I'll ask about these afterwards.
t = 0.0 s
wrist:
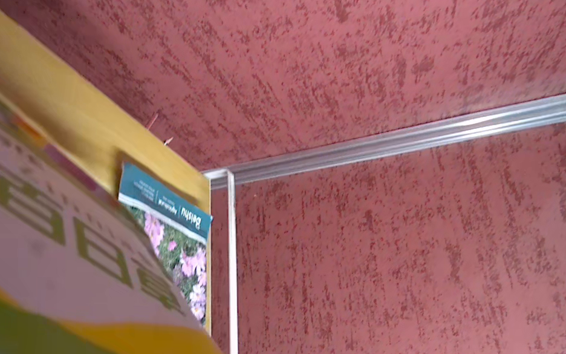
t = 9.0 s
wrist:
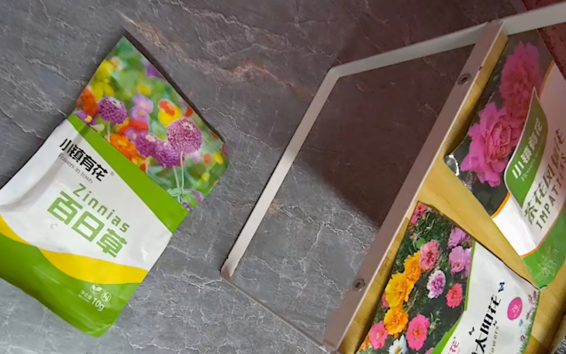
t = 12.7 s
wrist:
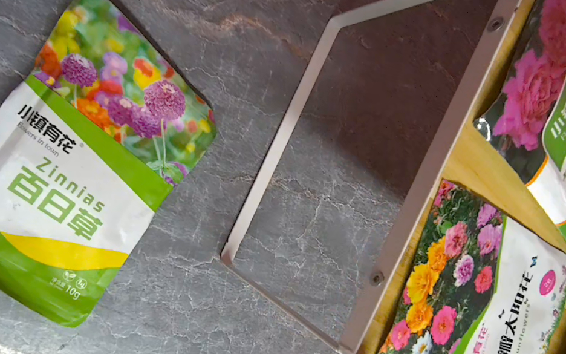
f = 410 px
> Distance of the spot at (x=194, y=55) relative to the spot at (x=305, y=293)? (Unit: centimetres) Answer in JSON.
{"result_cm": 21.4}
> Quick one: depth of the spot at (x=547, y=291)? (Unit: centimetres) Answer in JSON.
{"result_cm": 26.4}
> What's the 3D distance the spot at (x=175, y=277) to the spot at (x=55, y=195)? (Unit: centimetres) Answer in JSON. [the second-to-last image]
{"result_cm": 11.1}
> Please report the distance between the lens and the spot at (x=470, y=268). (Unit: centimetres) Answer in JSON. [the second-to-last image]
{"result_cm": 25.8}
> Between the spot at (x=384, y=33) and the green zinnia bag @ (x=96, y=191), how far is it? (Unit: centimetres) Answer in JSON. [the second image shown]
{"result_cm": 30.4}
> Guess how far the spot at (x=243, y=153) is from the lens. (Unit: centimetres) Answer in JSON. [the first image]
{"result_cm": 90.0}
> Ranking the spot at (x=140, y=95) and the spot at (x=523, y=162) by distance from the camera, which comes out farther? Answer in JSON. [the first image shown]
{"result": "spot at (x=523, y=162)"}
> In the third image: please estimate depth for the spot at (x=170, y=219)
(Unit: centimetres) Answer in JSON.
{"result_cm": 29.8}
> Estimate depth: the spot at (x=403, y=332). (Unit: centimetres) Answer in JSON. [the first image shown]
{"result_cm": 74.6}
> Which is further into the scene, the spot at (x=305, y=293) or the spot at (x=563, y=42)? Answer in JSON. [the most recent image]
{"result": "spot at (x=305, y=293)"}
